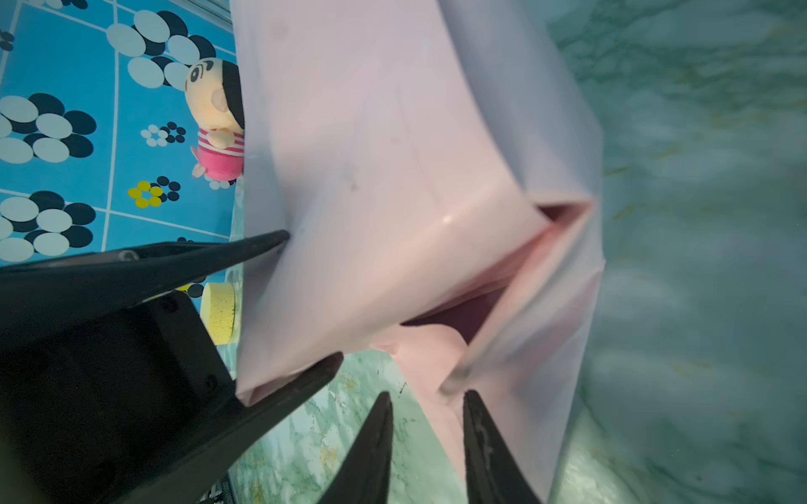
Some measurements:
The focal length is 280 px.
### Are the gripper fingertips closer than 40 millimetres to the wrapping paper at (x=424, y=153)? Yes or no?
no

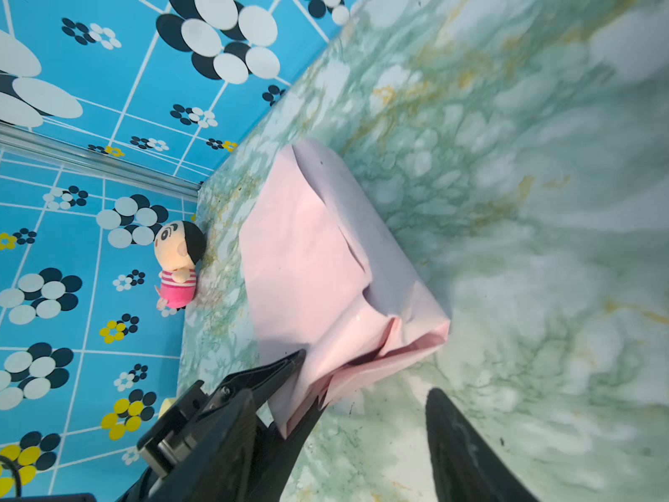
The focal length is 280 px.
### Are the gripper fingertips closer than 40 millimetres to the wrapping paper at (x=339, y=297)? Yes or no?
no

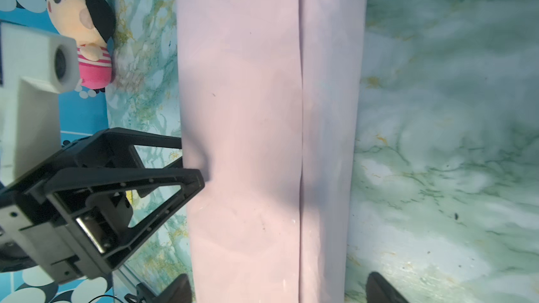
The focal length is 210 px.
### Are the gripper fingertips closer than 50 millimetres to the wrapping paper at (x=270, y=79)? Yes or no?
no

